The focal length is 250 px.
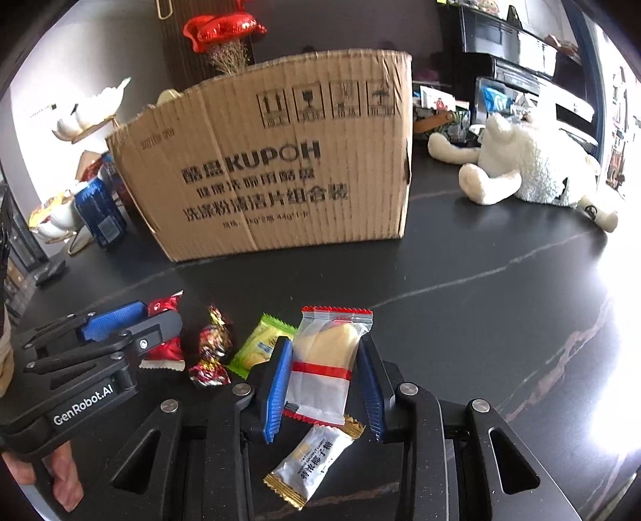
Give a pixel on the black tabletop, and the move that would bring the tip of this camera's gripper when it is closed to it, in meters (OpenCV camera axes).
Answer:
[481, 313], offset (0.111, -0.010, 0.020)

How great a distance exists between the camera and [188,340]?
0.16 metres

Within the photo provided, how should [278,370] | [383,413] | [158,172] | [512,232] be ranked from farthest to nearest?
[512,232] > [158,172] > [278,370] > [383,413]

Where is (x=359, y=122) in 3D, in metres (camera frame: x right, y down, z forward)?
(0.021, -0.095, 0.131)

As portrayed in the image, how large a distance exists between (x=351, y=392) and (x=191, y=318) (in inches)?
5.36

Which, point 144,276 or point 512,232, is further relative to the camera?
point 144,276

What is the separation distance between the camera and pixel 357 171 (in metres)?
0.16

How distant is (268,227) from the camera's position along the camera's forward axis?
0.20m

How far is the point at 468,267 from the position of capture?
179mm

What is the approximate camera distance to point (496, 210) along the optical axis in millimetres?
227

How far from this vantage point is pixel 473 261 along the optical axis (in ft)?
0.60

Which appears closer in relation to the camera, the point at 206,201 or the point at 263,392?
the point at 263,392

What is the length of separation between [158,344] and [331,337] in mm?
100

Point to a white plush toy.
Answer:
[529, 164]

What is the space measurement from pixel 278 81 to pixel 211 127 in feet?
0.17

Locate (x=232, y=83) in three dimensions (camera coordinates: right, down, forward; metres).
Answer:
(-0.055, -0.115, 0.107)

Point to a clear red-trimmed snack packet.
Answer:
(325, 361)

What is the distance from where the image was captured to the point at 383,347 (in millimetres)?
145

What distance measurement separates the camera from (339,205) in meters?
0.18

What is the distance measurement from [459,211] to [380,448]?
235mm
